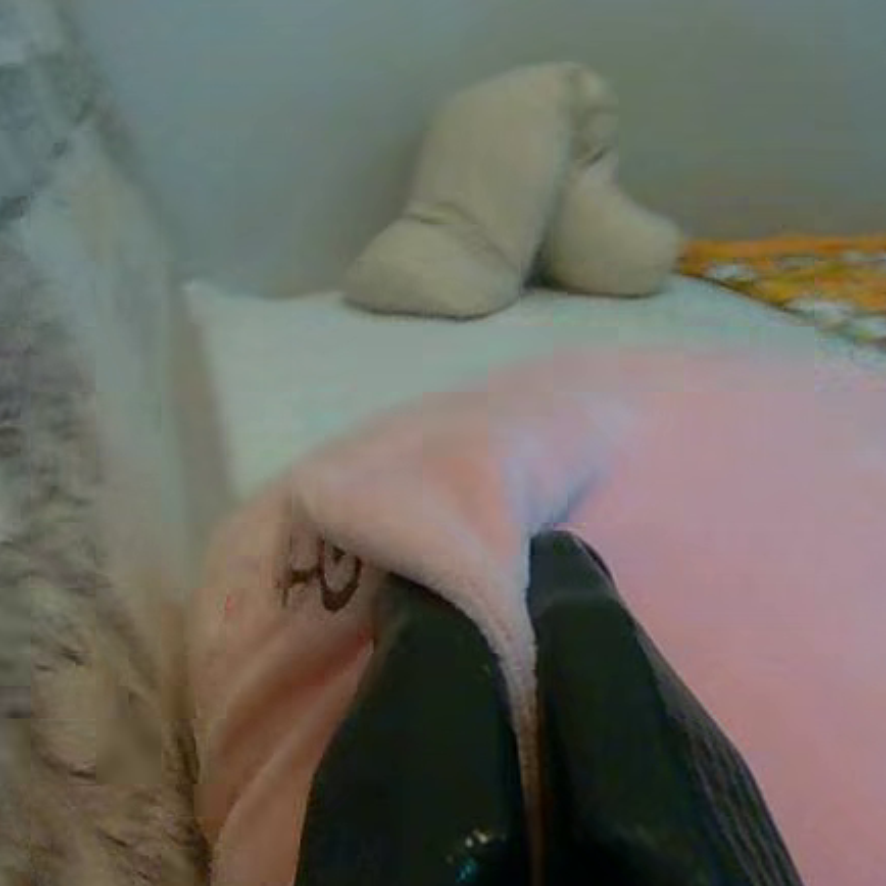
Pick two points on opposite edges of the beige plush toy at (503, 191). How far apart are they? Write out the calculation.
True span ~ 25.3 cm
Endpoints: (489, 82), (517, 297)
Apparent span = sqrt((517 - 489)**2 + (297 - 82)**2) = 217 px
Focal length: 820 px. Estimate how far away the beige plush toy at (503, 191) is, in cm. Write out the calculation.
Depth = focal length * true span / apparent span = 820 * 25.3 / 217 = 95.6 cm
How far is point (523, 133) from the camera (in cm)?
92.7
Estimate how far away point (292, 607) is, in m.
0.118
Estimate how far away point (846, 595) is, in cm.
11.8
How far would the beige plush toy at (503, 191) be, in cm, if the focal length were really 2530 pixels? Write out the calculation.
Depth = focal length * true span / apparent span = 2530 * 25.3 / 217 = 295.0 cm
